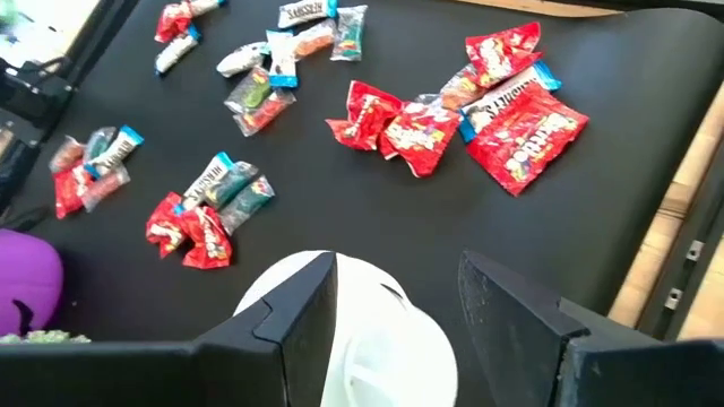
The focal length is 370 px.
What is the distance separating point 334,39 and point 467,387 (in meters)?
0.396

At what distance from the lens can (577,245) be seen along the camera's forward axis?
0.279m

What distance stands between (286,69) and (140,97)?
10.87 inches

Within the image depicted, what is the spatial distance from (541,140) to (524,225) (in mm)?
71

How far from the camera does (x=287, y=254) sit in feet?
1.260

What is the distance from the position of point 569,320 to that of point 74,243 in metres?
0.647

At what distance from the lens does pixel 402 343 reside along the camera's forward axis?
30.9cm

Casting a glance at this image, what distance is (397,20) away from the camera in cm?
42.0

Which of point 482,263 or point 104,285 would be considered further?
point 104,285

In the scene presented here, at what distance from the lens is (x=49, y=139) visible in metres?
0.615

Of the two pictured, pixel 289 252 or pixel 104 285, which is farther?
pixel 104 285

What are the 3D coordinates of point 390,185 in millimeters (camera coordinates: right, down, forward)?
(22, -17, 363)

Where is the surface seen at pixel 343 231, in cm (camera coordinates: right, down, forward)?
(-2.6, 2.8, 36.8)

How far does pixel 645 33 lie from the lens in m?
0.301

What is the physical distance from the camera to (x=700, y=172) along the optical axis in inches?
10.80

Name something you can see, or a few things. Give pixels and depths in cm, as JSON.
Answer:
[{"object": "white bowl", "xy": [379, 351], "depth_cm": 31.6}]

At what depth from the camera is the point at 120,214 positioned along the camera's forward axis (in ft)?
1.642

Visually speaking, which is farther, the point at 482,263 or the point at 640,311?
the point at 640,311
